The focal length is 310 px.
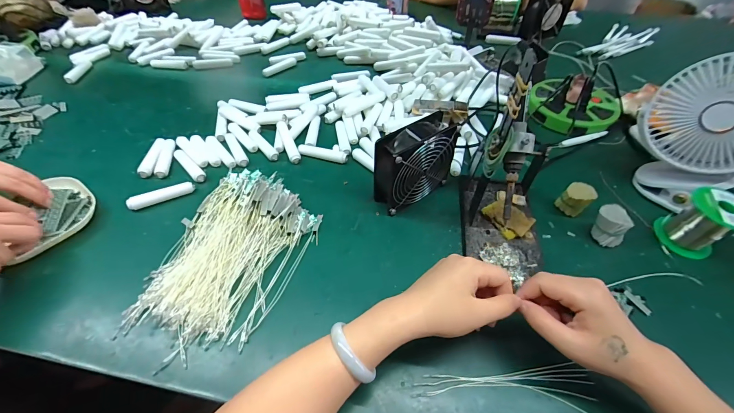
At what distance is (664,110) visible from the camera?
18.81 inches

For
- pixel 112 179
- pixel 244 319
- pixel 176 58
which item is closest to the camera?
pixel 244 319

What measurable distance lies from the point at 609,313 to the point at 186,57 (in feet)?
3.171

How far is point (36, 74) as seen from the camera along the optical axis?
756mm

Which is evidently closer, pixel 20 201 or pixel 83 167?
pixel 20 201

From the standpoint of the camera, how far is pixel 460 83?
677mm

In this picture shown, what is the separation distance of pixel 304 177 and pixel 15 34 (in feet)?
3.133

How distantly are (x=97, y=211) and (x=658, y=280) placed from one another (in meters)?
0.801

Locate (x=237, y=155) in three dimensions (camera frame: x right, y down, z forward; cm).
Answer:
(-22.6, -8.9, 54.0)

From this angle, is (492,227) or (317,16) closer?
(492,227)

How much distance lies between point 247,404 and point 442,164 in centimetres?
37.1

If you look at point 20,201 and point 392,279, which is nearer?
point 392,279

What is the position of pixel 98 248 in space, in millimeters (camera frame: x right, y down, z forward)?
(-375, 58, 431)

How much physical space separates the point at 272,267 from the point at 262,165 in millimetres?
211

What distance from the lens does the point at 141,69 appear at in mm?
757

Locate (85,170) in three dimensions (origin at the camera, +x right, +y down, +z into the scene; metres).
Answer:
(-0.480, -0.062, 0.527)

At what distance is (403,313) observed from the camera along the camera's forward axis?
286 millimetres

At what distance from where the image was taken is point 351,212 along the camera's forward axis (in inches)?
18.47

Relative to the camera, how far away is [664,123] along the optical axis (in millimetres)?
480

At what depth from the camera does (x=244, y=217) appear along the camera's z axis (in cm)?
40.4

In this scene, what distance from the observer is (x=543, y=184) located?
504 mm

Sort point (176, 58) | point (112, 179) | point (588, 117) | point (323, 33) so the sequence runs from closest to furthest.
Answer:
point (112, 179) < point (588, 117) < point (176, 58) < point (323, 33)

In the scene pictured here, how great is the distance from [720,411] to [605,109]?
0.519 meters
